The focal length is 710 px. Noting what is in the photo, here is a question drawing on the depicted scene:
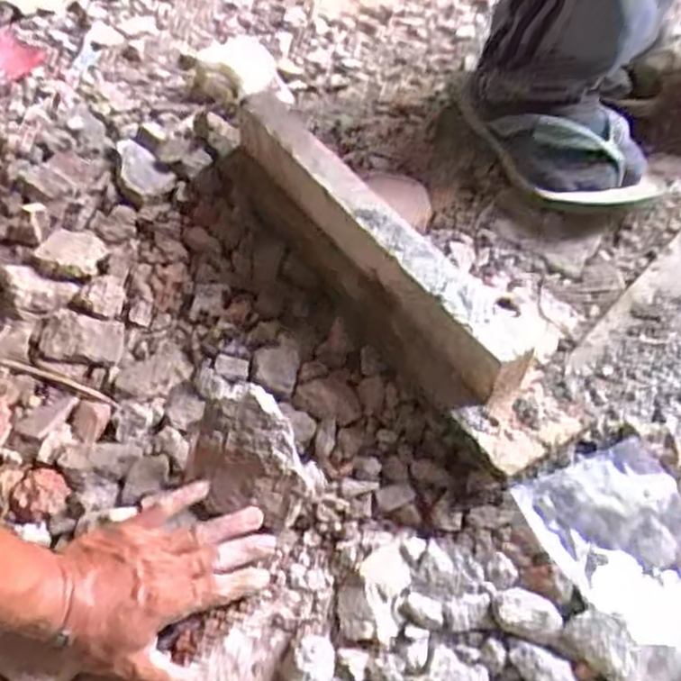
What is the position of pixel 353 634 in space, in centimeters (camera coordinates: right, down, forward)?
(0.9, 20.4, 49.5)

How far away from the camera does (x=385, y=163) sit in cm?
76.4

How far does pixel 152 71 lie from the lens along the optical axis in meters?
0.898

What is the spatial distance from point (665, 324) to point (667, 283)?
0.043m

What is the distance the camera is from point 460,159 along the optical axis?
30.27 inches

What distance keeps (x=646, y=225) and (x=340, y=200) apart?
0.960 ft

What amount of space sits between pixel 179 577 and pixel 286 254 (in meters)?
0.313

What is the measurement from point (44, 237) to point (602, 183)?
557 mm

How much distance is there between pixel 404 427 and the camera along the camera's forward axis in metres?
0.576

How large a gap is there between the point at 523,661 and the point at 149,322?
0.419 m

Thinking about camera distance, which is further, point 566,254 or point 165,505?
point 566,254

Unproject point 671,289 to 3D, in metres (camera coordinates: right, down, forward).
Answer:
(0.296, -0.045, 0.635)

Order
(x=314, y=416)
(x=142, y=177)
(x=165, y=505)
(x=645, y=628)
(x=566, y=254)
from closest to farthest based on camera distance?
1. (x=645, y=628)
2. (x=165, y=505)
3. (x=314, y=416)
4. (x=566, y=254)
5. (x=142, y=177)

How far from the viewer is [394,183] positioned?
74.9 cm

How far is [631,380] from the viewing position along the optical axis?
59.6 centimetres

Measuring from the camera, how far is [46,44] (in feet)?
3.034

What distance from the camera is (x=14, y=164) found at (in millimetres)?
787

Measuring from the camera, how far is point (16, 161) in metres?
0.789

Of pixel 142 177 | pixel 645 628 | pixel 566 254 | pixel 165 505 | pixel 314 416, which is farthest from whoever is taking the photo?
pixel 142 177

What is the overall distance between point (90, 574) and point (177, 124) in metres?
0.517

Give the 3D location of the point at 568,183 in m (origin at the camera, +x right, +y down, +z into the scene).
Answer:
(0.221, -0.152, 0.690)

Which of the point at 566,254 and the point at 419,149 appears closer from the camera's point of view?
the point at 566,254

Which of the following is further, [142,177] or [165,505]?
[142,177]
